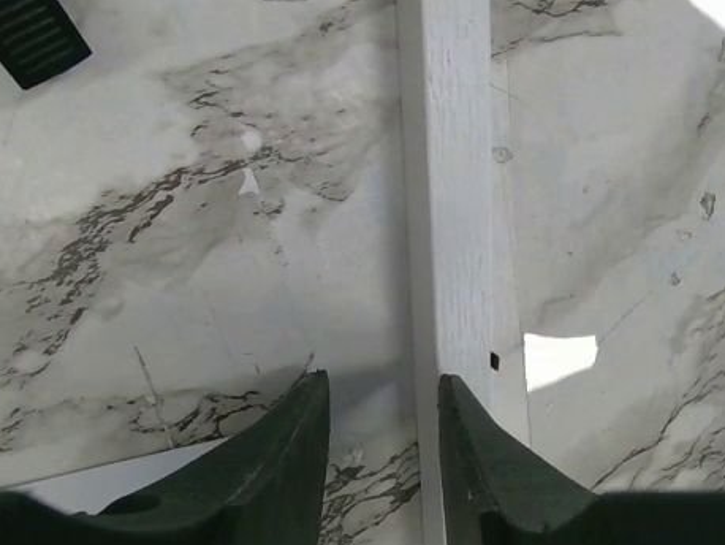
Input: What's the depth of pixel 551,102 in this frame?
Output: ~16cm
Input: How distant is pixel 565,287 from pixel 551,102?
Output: ~5cm
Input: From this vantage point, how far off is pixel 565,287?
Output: ~17cm
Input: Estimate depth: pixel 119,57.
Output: ~13cm
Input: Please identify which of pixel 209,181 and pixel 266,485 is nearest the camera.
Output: pixel 266,485
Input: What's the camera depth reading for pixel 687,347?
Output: ~19cm
